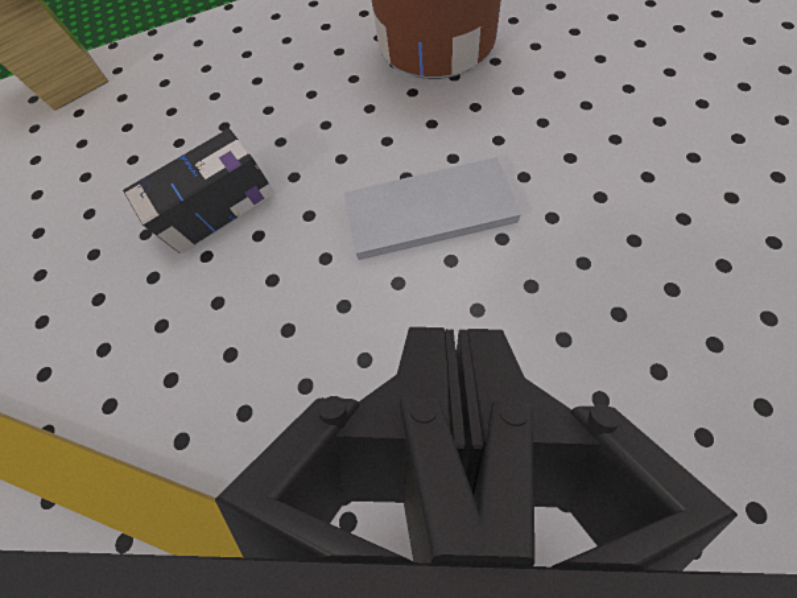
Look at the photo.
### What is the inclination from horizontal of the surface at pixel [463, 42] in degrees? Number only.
90

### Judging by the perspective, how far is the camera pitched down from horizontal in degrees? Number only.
68

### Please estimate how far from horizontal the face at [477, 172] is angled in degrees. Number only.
0

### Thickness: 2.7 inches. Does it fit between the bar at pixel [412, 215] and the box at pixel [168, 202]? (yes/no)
No.

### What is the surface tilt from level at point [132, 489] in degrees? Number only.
0

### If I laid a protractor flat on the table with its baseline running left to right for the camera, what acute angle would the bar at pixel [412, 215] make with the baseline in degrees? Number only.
12

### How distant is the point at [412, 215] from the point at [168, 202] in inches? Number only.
3.9

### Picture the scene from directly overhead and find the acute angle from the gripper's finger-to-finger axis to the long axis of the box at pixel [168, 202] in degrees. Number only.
39

